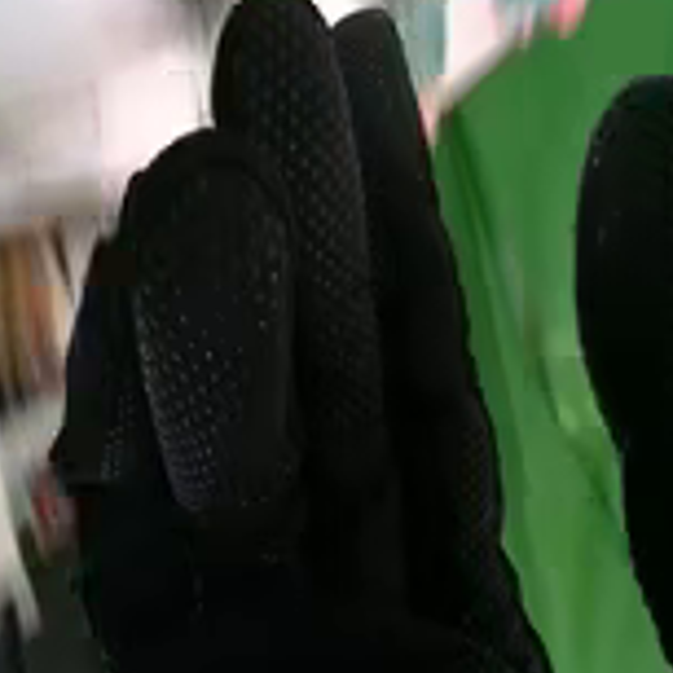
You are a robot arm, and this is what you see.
From the lens, the surface at column 613, row 24 is about 1.19 m away.
The surface at column 587, row 618 has a depth from the camera of 1.38 m.
From where the picture was taken, the surface at column 600, row 604 is about 1.36 m away.
The Euclidean distance from the surface at column 613, row 24 to the surface at column 587, row 618 measures 0.87 m.
The depth of the surface at column 648, row 41 is 1.16 m.
